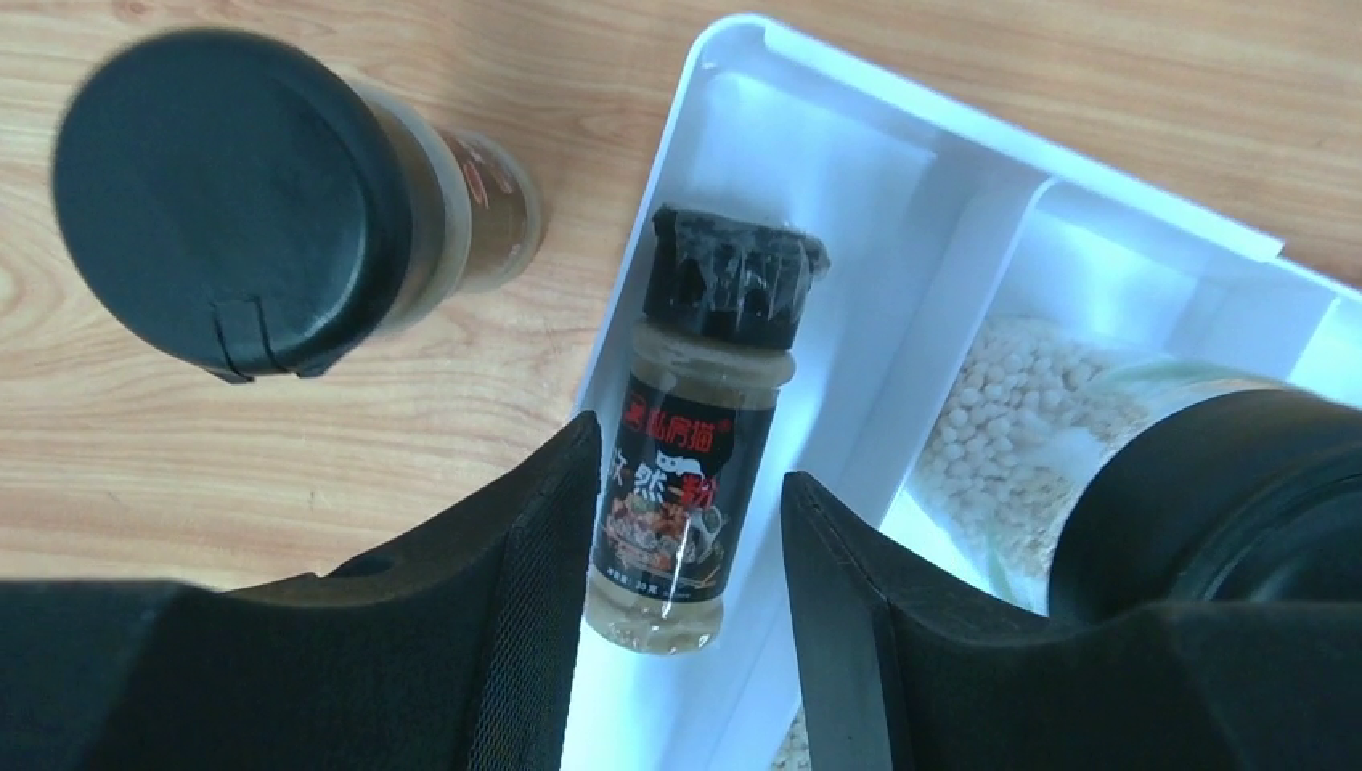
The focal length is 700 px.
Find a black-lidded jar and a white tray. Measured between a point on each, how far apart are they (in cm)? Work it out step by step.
Black-lidded jar: pixel (734, 269), depth ≈ 14.6 cm
White tray: pixel (972, 224), depth ≈ 17.3 cm
Offset across the image ≈ 6.3 cm
Depth offset = 17.3 − 14.6 = 2.7 cm
Distance = √(offset across the image² + depth offset²) = √(6.3² + 2.7²) = 6.9 cm
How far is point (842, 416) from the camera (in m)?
0.20
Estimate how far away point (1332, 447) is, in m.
0.09
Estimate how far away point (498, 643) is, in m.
0.07
